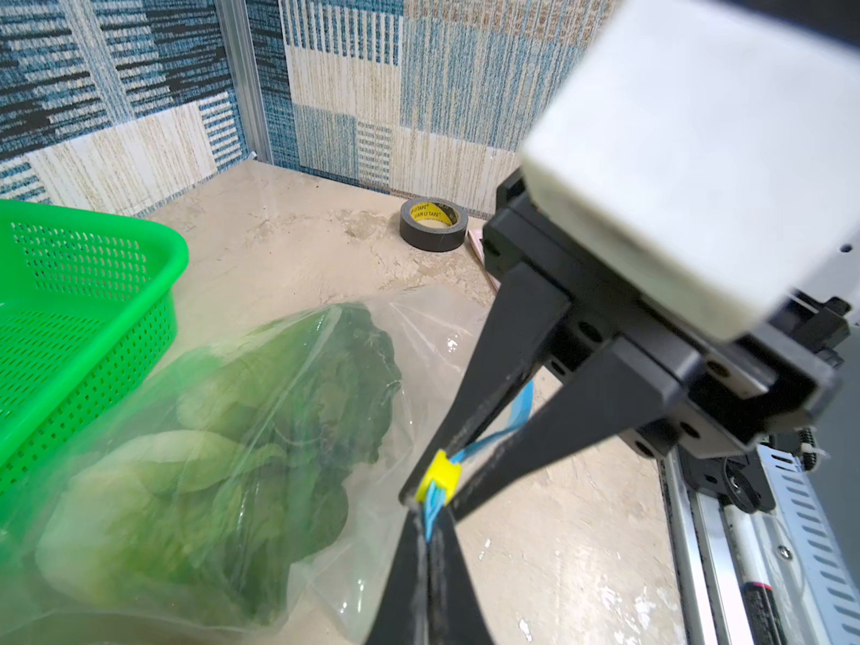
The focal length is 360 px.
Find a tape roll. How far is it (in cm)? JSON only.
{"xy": [437, 239], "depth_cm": 53.3}
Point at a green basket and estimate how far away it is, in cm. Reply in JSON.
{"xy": [52, 316], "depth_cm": 37.7}
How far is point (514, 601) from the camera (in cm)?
25.3
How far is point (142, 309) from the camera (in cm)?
27.9
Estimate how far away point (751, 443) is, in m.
0.105
